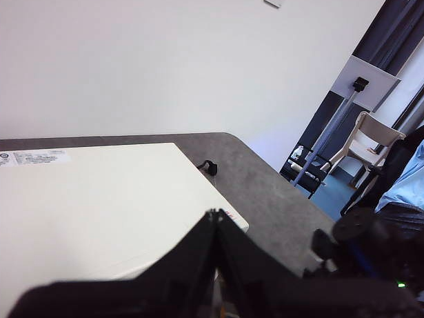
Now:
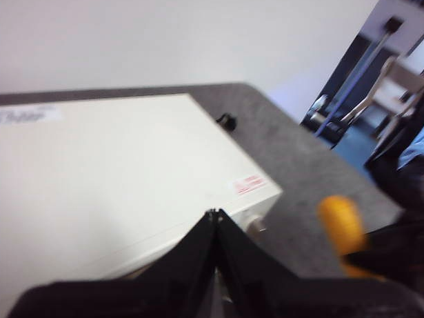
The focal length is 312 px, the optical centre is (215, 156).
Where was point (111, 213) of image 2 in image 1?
[107, 236]
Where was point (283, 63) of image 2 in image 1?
[261, 116]
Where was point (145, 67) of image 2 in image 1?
[136, 118]
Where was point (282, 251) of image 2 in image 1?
hidden
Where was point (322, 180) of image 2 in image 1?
[294, 222]
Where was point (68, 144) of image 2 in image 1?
[74, 182]
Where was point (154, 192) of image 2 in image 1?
[142, 222]
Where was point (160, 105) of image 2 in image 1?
[149, 152]
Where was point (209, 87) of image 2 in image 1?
[194, 137]
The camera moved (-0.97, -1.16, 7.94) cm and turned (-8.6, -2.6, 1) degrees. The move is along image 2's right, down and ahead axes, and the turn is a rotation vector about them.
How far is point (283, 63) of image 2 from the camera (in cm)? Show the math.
Same point in image 1: (261, 116)
Lens distortion: small
Without the rotation = (261, 116) rotated by (8.6, 2.6, -1) degrees = (276, 66)
Disparity in x = 276 − 283 = -7 px, too small to triangulate
Depth ≈ 117.5 cm
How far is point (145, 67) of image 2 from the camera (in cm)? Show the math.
Same point in image 1: (136, 118)
Lens distortion: small
Without the rotation = (136, 118) rotated by (8.6, 2.6, -1) degrees = (148, 71)
Disparity in y = 71 − 67 = 4 px, too small to triangulate
Depth ≈ 77.3 cm
